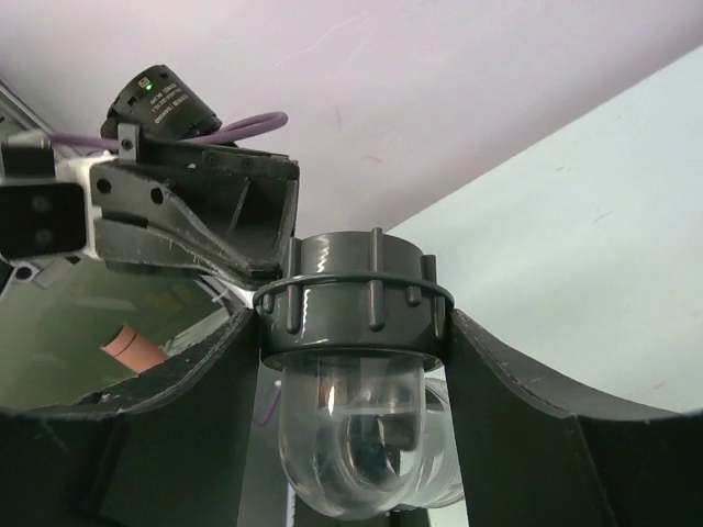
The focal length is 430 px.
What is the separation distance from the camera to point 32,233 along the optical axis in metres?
0.224

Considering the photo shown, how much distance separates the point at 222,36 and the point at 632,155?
2.031 ft

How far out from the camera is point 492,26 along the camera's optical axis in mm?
669

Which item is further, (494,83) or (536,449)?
(494,83)

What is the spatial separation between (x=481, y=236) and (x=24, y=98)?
0.755 m

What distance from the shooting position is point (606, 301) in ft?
1.479

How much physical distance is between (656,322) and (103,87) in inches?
32.25

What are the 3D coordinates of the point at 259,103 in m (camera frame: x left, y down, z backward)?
(0.161, -0.271, -0.714)

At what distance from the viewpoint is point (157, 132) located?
279mm

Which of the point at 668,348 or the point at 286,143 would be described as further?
the point at 286,143

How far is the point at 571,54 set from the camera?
0.697 metres

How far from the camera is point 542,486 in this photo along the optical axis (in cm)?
7.1

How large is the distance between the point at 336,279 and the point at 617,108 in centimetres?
72.8

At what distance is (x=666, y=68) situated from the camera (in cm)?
66.6

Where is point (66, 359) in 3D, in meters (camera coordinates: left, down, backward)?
(0.831, 0.268, -1.217)

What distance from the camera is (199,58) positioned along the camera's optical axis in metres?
0.668

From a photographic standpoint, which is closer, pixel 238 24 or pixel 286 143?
pixel 238 24
